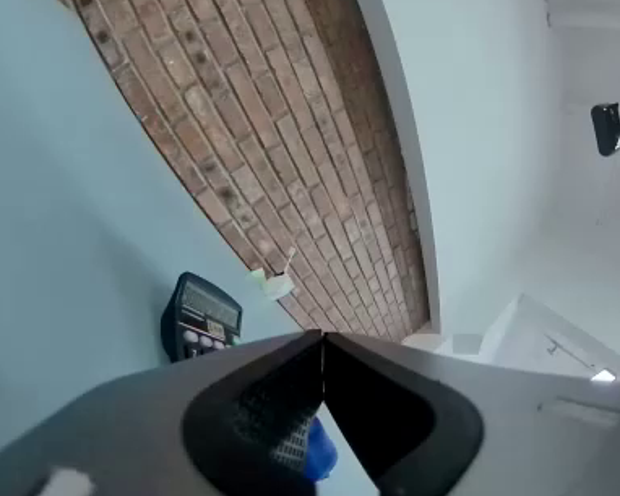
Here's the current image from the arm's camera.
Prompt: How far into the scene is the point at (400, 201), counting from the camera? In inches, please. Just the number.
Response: 38.5

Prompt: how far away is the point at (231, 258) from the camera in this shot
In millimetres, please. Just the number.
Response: 702

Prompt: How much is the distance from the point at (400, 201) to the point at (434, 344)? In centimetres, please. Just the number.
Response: 118.3

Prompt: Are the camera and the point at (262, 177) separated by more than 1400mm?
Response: No.

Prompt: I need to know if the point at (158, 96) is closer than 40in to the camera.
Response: Yes.

